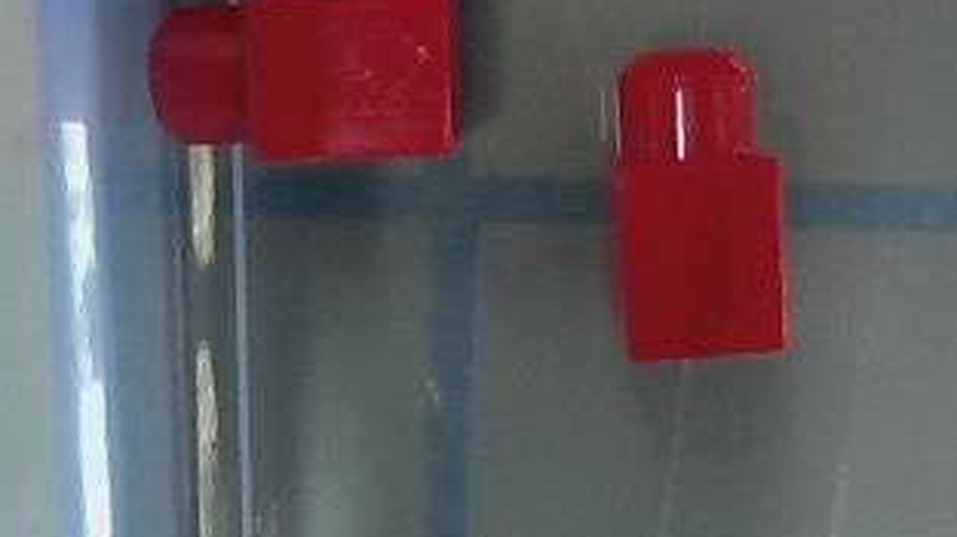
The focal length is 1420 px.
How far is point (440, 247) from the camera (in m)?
0.303
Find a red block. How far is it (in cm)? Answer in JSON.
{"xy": [697, 200], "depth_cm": 26.3}
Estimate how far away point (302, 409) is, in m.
0.312
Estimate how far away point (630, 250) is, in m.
0.265
